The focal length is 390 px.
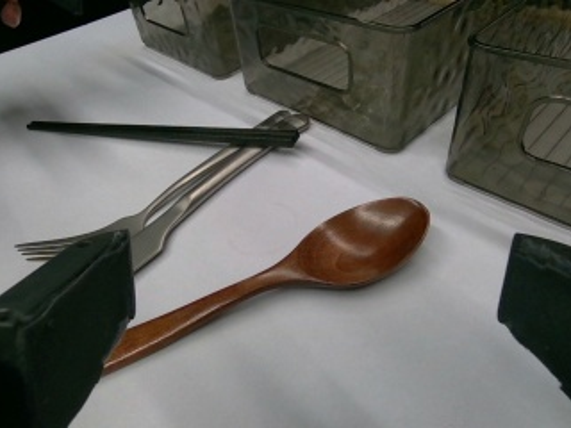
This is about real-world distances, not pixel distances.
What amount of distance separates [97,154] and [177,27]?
0.147m

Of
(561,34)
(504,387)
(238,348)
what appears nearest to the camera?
(504,387)

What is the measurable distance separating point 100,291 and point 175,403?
3.93 inches

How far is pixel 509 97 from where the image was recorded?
174 mm

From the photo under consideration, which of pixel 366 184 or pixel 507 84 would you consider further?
pixel 366 184

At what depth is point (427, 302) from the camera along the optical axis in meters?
0.167

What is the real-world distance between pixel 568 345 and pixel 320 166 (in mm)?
178

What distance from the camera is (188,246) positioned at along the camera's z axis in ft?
0.675

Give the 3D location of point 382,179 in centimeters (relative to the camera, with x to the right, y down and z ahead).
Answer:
(5.6, -2.0, 22.5)

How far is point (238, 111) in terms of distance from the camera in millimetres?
299

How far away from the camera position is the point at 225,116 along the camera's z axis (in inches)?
11.65

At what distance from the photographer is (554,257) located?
0.073m

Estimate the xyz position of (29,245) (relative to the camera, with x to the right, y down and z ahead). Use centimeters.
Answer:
(-14.9, 1.8, 22.0)

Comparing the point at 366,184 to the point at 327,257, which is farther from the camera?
the point at 366,184

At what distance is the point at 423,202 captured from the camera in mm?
208

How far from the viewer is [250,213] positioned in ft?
0.716

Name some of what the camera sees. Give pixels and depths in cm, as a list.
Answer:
- brown wooden spoon [327,259]: 17.4 cm

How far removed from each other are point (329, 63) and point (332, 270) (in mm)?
225
